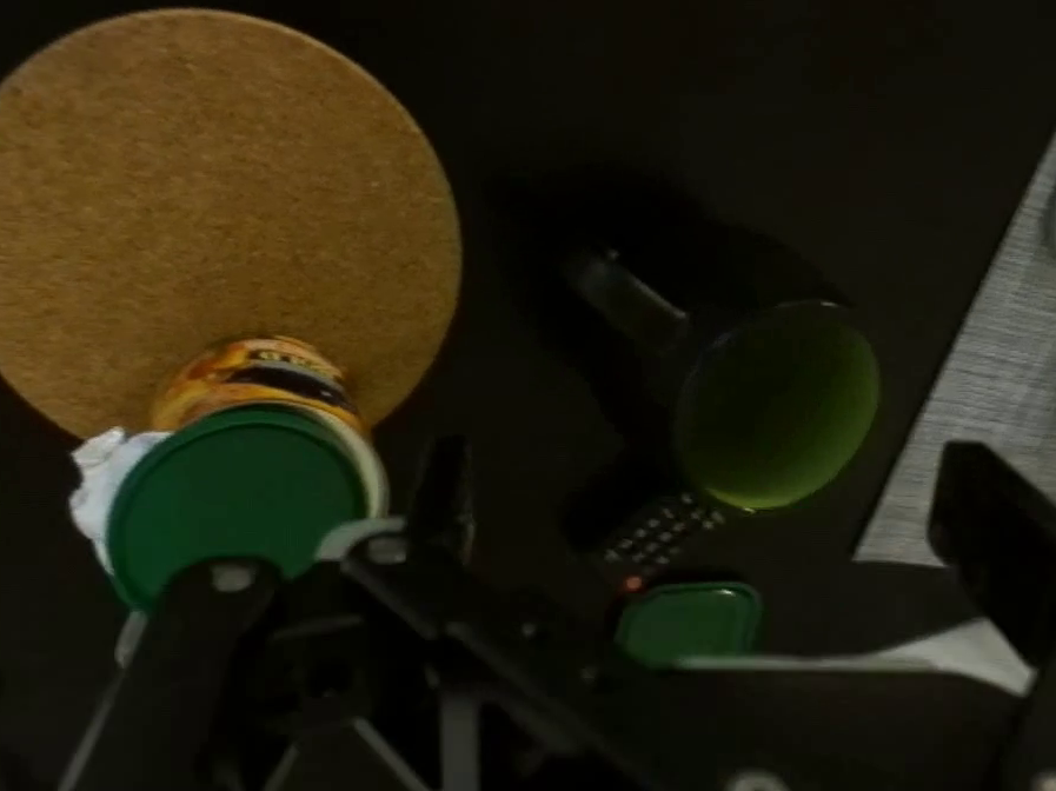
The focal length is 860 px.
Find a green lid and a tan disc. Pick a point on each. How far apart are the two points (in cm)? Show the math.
Green lid: pixel (243, 489), depth ~ 29.5 cm
Tan disc: pixel (201, 204), depth ~ 31.9 cm
Difference in the image plane ~ 10.5 cm
Depth difference = 31.9 - 29.5 = 2.4 cm
Distance = sqrt(difference in the image plane**2 + depth difference**2) = sqrt(10.5**2 + 2.4**2) = 10.8 cm
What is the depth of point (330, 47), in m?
0.315
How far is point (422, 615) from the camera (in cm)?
10.0
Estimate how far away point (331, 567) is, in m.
0.118
